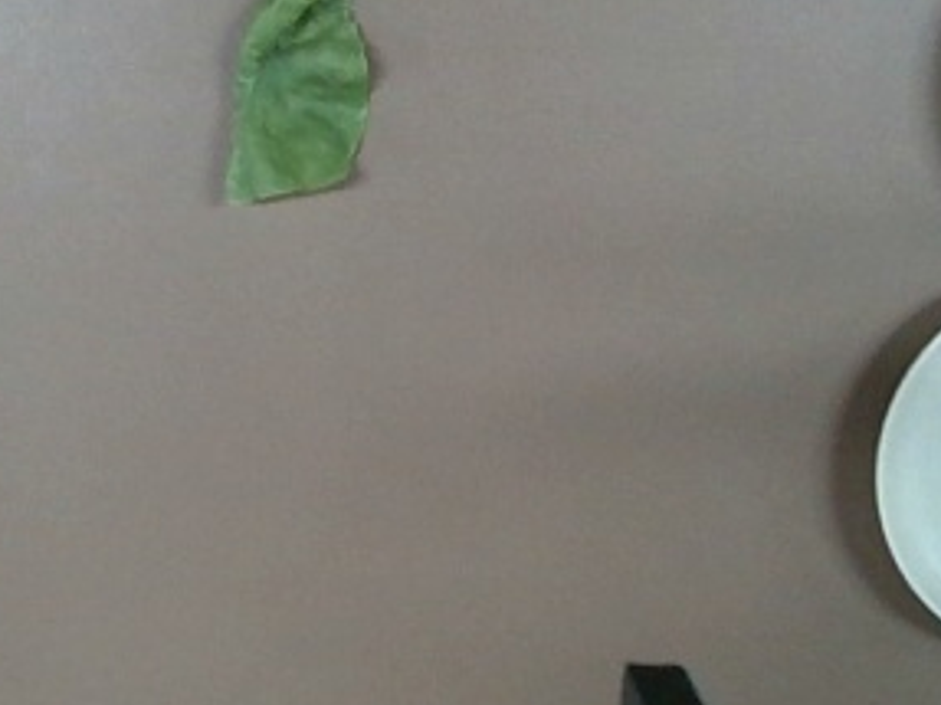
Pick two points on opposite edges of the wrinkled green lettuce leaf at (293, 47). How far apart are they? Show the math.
Actual size: about 5.8 cm
Opposite edges: (245, 43), (366, 53)
Apparent size = sqrt((366 - 245)^2 + (53 - 43)^2) = 121 px
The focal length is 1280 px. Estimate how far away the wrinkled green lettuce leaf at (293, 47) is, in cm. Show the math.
Distance from the camera = focal length * actual size / apparent size = 1280 * 5.8 / 121 = 61.4 cm
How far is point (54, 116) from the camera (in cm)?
62.4
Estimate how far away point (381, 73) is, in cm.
62.0
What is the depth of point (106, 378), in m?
0.641
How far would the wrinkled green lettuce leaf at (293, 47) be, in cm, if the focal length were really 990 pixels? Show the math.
Distance from the camera = focal length * actual size / apparent size = 990 * 5.8 / 121 = 47.5 cm
